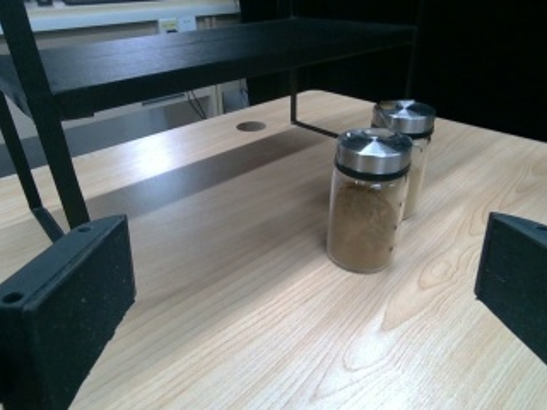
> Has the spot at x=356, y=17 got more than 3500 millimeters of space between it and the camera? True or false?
false
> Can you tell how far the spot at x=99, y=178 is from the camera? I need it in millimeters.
approx. 584 millimeters
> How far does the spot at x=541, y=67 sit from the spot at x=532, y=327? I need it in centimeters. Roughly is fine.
approx. 127 centimeters
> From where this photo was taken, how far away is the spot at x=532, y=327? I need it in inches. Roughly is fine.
approx. 3 inches
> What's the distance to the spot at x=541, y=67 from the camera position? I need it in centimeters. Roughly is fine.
approx. 106 centimeters
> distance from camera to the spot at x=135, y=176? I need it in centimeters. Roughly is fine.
approx. 59 centimeters
